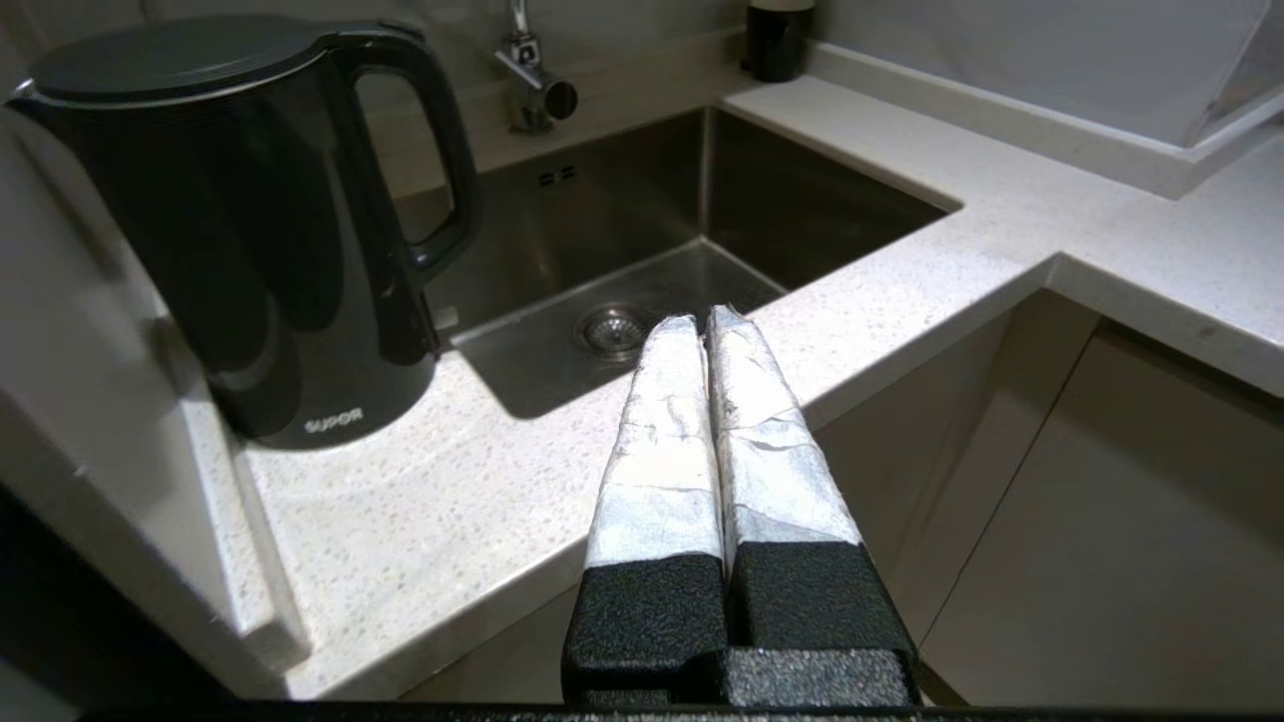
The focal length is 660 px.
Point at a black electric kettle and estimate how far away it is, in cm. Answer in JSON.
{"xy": [203, 111], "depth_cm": 29.2}
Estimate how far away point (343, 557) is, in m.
0.36
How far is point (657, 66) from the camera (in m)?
0.93
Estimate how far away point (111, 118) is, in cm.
28.3
